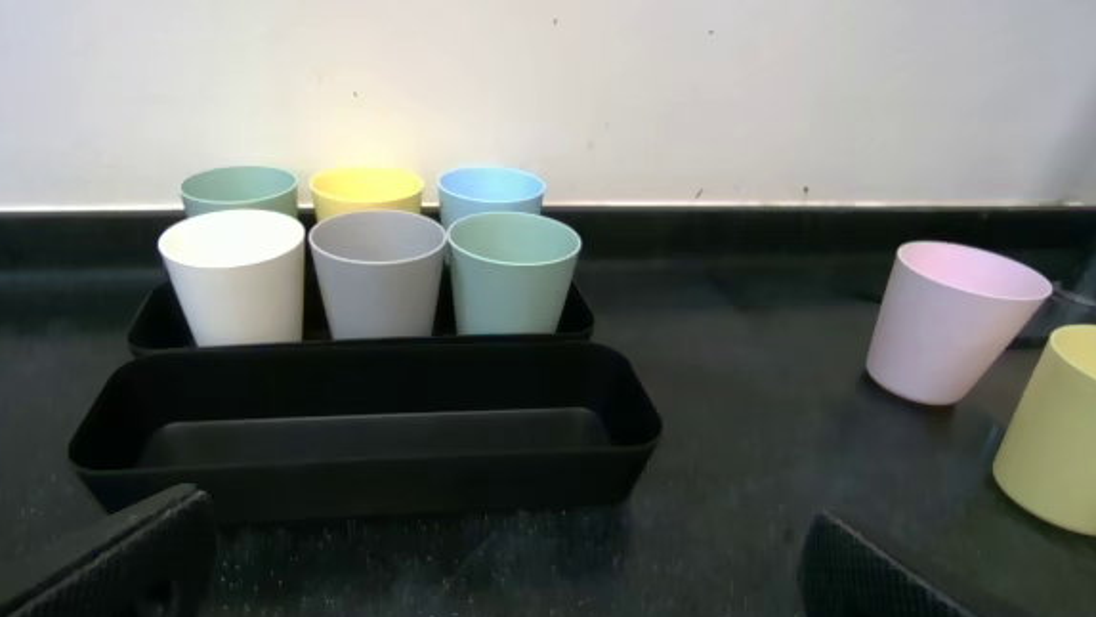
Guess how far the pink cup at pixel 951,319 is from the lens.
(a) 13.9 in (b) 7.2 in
(a)
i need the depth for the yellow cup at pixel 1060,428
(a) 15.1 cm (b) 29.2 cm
(b)
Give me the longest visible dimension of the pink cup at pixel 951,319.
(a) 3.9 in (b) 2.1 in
(a)
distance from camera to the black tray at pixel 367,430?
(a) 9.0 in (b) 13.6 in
(b)
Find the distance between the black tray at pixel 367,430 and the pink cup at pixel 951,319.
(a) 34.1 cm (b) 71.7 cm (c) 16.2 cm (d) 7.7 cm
(a)
